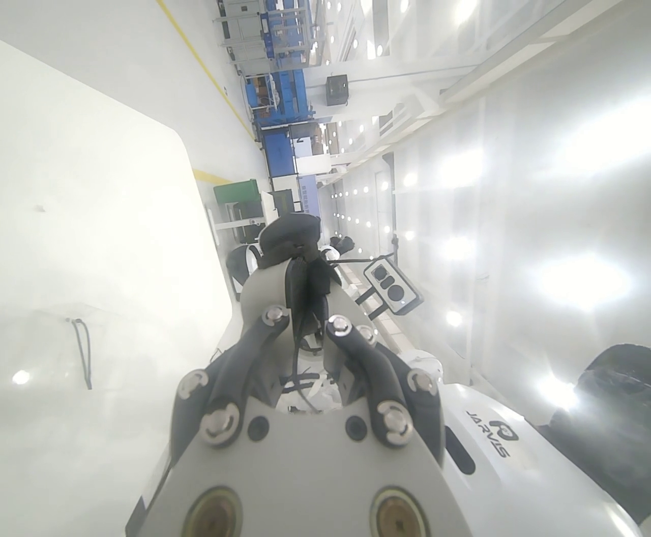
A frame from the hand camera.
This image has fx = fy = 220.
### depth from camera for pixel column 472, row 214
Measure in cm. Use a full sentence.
Pixel column 472, row 214 has a depth from the camera of 624.6 centimeters.

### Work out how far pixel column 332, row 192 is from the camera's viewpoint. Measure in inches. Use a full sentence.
Pixel column 332, row 192 appears at a camera distance of 326.5 inches.

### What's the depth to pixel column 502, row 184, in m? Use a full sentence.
Measured from the camera, pixel column 502, row 184 is 5.584 meters away.

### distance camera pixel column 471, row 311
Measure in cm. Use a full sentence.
Pixel column 471, row 311 has a depth from the camera of 612.4 centimeters.

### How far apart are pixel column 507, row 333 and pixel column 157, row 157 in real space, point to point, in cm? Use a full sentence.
Pixel column 507, row 333 and pixel column 157, row 157 are 697.1 centimeters apart.

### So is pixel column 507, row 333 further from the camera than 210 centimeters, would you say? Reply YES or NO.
YES

